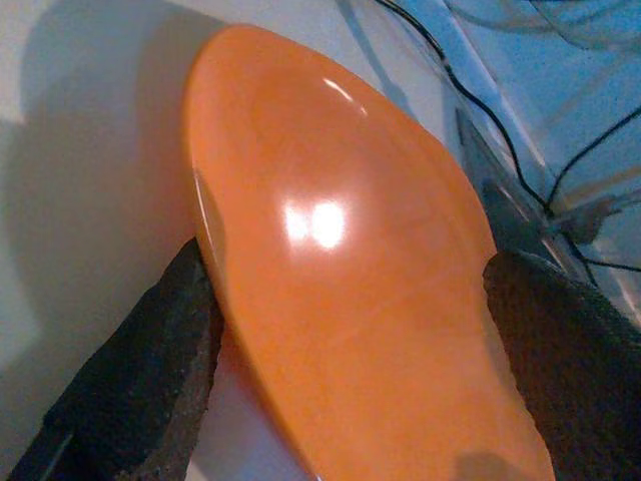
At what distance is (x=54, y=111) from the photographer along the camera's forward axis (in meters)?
0.100

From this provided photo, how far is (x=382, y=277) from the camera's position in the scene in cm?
17.6

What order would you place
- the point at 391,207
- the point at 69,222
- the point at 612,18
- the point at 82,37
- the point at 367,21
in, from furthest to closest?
the point at 612,18
the point at 367,21
the point at 391,207
the point at 82,37
the point at 69,222

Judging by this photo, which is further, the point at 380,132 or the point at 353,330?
the point at 380,132

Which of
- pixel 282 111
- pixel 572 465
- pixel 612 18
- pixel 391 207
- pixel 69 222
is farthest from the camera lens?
pixel 612 18

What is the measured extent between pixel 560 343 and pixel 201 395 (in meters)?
0.067

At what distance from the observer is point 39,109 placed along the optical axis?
0.318 ft

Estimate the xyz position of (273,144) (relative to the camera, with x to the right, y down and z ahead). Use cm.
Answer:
(-1.8, -3.7, 15.3)

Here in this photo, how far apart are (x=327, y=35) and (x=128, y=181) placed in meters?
0.197

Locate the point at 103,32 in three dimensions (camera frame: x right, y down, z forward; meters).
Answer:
(-0.066, -0.064, 0.121)

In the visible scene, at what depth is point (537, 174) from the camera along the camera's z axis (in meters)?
0.538

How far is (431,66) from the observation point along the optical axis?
0.412m

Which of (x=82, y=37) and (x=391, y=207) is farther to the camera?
(x=391, y=207)

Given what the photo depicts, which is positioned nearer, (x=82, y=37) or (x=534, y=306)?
(x=534, y=306)

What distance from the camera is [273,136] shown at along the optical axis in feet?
0.504

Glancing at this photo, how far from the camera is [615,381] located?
0.200ft

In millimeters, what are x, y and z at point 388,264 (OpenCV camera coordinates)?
(30, 10, 186)

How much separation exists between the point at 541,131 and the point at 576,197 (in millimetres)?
122

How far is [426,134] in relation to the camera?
0.239 meters

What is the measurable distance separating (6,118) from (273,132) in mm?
83

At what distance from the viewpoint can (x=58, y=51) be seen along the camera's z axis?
0.108 m

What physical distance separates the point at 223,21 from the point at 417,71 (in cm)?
24.4

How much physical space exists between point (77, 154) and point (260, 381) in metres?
0.071
